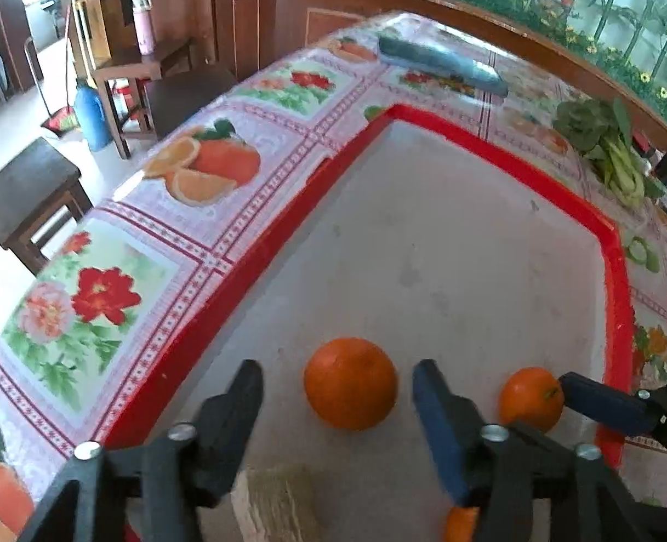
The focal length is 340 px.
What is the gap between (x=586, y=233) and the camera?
20.5 cm

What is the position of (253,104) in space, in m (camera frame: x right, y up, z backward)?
(-0.063, 0.130, -0.236)

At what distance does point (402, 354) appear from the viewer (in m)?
0.150

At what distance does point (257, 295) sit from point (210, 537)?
0.113 m

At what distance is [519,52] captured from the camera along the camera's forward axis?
841mm

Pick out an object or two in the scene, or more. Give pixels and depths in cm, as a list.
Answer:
- largest orange [350,383]: 11.1 cm

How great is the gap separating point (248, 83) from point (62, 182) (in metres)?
0.584

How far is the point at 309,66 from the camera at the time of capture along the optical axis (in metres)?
0.286

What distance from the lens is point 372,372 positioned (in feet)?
0.376

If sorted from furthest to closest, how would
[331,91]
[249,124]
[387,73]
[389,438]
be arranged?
[387,73] > [331,91] > [249,124] > [389,438]

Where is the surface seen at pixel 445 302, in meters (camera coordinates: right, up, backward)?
(0.058, -0.016, -0.168)

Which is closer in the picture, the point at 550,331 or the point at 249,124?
the point at 550,331

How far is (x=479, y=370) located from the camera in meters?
0.149

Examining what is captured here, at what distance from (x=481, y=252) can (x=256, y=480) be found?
0.560 ft

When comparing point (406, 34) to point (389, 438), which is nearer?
point (389, 438)

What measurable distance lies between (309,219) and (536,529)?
20.3cm

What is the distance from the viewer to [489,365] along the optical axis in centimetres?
15.1

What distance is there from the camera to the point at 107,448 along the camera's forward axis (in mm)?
90
